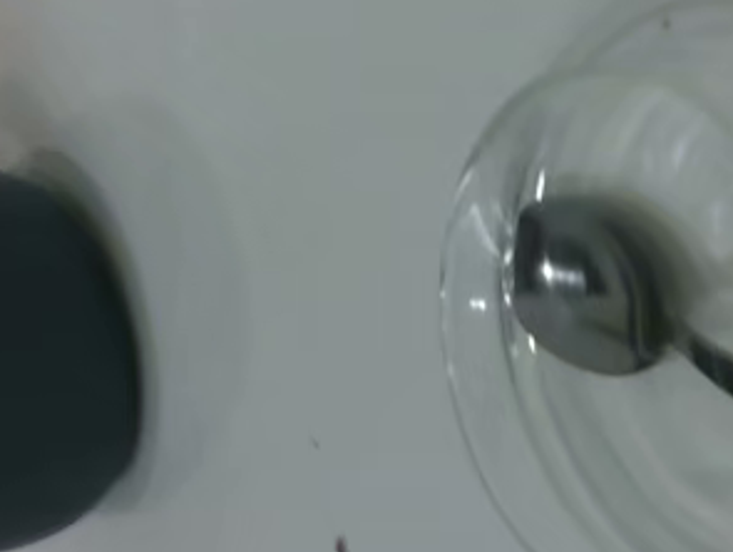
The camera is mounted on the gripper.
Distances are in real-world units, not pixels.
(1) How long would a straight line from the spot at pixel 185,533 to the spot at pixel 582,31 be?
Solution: 178 mm
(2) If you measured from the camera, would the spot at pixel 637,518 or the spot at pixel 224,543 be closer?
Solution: the spot at pixel 637,518
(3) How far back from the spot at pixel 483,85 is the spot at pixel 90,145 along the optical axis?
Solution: 119 mm
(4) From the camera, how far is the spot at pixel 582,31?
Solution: 215 mm
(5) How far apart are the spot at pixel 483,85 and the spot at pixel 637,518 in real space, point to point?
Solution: 70 mm
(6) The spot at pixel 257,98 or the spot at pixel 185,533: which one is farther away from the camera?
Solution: the spot at pixel 185,533
